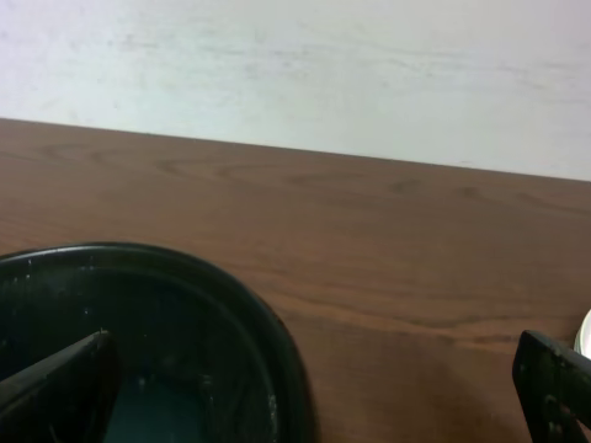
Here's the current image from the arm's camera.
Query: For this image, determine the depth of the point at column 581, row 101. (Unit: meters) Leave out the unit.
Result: 0.490
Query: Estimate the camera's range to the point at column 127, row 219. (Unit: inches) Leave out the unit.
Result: 18.0
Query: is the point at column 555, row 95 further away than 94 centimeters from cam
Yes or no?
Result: No.
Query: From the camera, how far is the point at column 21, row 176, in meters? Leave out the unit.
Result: 0.543
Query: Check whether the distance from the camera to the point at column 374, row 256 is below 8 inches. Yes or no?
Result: No.
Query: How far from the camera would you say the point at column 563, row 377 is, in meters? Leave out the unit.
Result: 0.075
